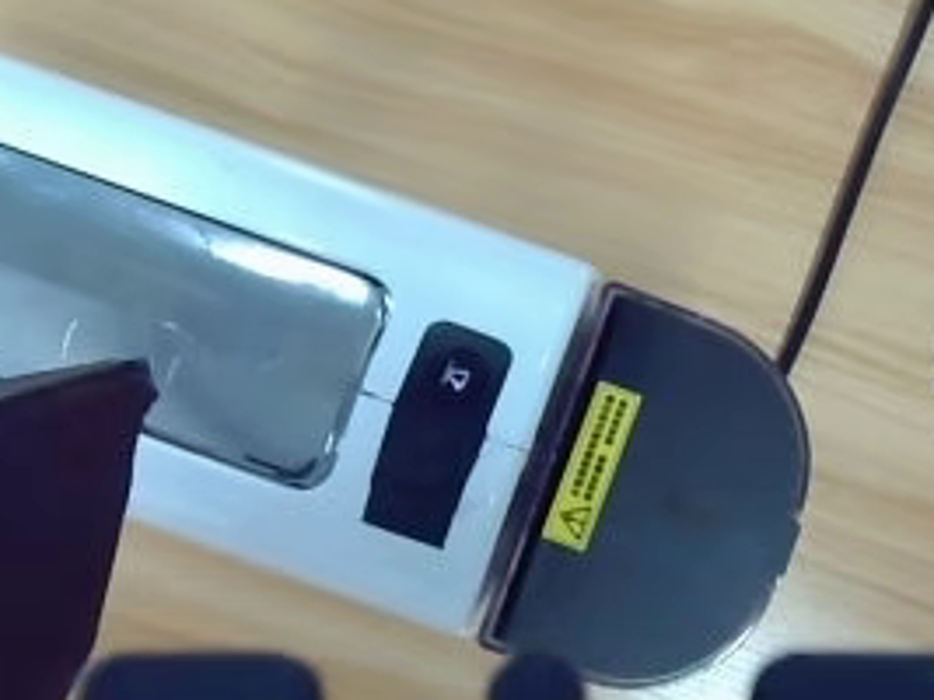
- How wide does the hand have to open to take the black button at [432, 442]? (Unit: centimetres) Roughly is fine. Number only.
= 2
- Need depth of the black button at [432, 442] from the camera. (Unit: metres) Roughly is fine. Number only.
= 0.22
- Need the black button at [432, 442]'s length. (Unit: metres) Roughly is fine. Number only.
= 0.05
